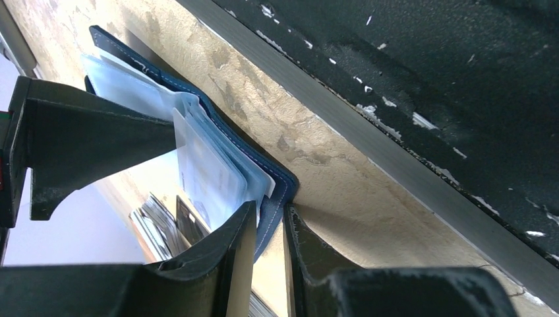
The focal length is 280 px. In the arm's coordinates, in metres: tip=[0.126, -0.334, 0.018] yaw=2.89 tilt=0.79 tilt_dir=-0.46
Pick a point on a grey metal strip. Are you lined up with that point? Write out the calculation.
Grey metal strip: at (503, 249)
Going straight down, the gripper lands at: (273, 203)
Gap right in the picture ≈ 0.088 m
Gap up in the picture ≈ 0.041 m (measured parallel to the ground, though from here the point appears below the landing spot)
Picture right, in the arm's axes = (cos(yaw), sin(yaw)) = (cos(2.89), sin(2.89)) = (-0.969, 0.249)
Picture up, in the arm's axes = (-sin(yaw), cos(yaw)) = (-0.249, -0.969)
Move = gap right × picture right + gap up × picture up = 0.088 × (-0.969, 0.249) + 0.041 × (-0.249, -0.969) = (-0.095, -0.018) m
New position = tip + move = (0.126, -0.334) + (-0.095, -0.018) = (0.031, -0.352) m
Distance to move = √((-0.095)² + (-0.018)²) = 0.097 m
Lined up (within 0.02 m)? 0.097 ≥ 0.02, so no
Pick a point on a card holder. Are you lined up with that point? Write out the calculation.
Card holder: at (107, 43)
Going straight down, the gripper lands at: (273, 203)
Gap right in the picture ≈ -0.137 m
Gap up in the picture ≈ 0.055 m
Picture right, in the arm's axes = (cos(yaw), sin(yaw)) = (cos(2.89), sin(2.89)) = (-0.969, 0.249)
Picture up, in the arm's axes = (-sin(yaw), cos(yaw)) = (-0.249, -0.969)
Move = gap right × picture right + gap up × picture up = -0.137 × (-0.969, 0.249) + 0.055 × (-0.249, -0.969) = (0.119, -0.087) m
New position = tip + move = (0.126, -0.334) + (0.119, -0.087) = (0.245, -0.421) m
Distance to move = √(0.119² + (-0.087)²) = 0.147 m
Lined up (within 0.02 m)? 0.147 ≥ 0.02, so no
